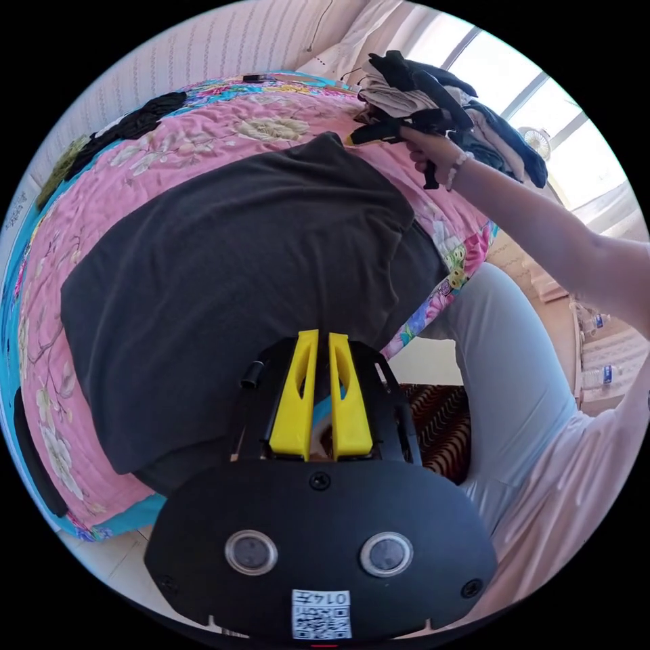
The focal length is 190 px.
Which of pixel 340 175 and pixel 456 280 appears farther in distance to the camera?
pixel 456 280

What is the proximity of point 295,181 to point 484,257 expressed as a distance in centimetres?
43.6

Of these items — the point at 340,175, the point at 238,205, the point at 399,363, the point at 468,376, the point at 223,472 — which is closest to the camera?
the point at 223,472

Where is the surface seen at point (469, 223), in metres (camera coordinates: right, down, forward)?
(0.322, -0.242, 0.319)

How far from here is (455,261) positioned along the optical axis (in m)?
0.31

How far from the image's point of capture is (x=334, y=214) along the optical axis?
209 mm

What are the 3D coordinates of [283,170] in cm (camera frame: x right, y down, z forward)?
(-6.2, -22.5, 20.7)

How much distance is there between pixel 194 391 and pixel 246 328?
73 mm

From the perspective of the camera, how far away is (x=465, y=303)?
1.159ft

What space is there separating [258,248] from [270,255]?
0.052 ft

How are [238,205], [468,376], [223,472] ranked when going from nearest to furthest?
[223,472], [238,205], [468,376]

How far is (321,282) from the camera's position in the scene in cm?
18.7

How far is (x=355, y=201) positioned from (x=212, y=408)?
0.29 metres

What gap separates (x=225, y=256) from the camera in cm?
16.4

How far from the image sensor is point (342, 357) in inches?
4.05

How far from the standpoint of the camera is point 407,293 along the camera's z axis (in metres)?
0.23

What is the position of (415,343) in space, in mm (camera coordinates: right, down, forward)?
(451, 67, 919)

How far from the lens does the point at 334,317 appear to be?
19.0cm

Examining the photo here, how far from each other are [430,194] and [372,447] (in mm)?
437

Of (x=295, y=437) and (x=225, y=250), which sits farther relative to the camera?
(x=225, y=250)

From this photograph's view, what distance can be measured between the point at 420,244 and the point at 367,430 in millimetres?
271

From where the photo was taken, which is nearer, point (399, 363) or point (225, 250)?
point (225, 250)

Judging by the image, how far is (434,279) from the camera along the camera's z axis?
10.30 inches
